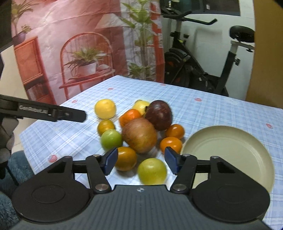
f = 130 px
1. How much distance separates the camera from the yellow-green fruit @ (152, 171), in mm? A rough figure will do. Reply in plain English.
Close to 176 mm.
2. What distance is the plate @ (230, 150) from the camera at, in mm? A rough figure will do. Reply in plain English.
It's about 222 mm away.
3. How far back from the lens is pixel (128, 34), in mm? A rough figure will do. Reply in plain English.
That's 926 mm.
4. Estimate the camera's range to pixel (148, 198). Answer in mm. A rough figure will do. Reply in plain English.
Estimated at 49 mm.
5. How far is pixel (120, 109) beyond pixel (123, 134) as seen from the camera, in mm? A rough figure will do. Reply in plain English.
Roughly 169 mm farther from the camera.
